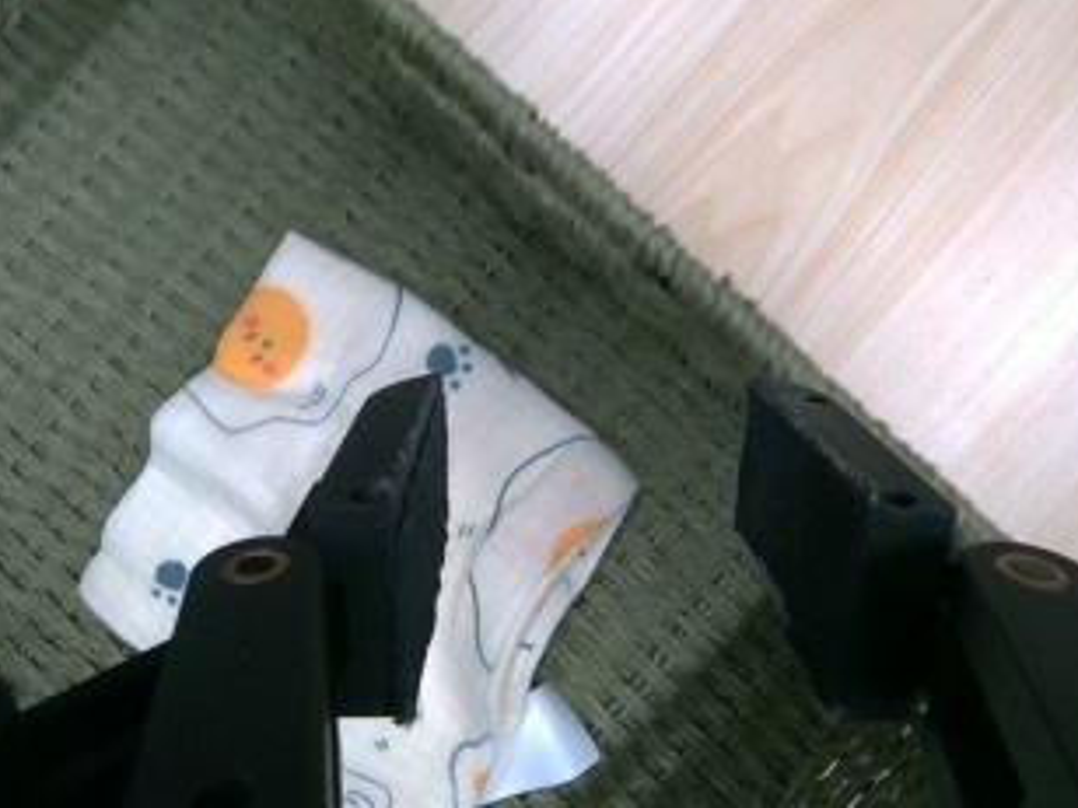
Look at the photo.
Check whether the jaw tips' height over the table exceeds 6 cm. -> yes
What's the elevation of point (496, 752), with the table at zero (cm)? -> 2.8 cm
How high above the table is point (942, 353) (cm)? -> 0.0 cm
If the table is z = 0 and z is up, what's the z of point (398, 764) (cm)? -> 2.8 cm
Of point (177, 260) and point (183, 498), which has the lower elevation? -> point (177, 260)
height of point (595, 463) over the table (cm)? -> 2.0 cm
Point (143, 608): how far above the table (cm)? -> 1.9 cm
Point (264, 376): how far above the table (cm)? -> 2.1 cm
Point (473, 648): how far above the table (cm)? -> 3.4 cm
